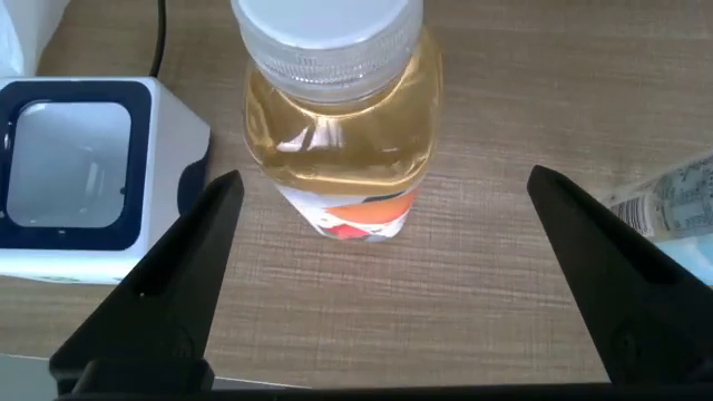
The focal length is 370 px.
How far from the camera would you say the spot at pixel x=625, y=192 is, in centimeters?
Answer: 19.5
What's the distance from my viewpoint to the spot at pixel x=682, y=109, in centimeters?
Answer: 25.4
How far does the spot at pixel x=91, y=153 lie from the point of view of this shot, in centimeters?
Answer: 18.7
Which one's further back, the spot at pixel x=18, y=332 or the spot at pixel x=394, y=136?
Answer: spot at pixel x=18, y=332
